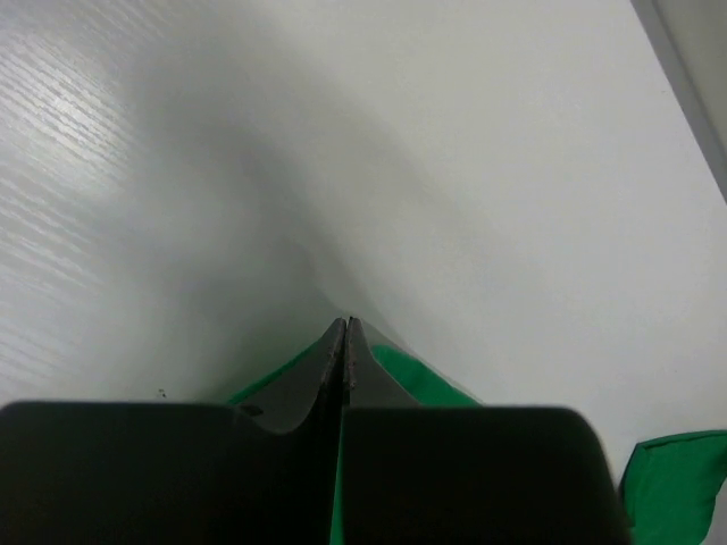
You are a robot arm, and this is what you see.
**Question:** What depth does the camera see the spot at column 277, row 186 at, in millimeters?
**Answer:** 179 millimeters

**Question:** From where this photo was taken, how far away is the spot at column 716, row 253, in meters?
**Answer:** 0.314 meters

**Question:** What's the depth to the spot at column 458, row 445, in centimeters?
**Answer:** 3.2 centimeters

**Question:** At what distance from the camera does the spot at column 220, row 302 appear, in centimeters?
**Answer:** 18.5 centimeters

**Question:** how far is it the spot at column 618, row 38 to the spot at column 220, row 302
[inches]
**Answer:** 9.1 inches

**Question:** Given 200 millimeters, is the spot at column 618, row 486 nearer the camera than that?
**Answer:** no

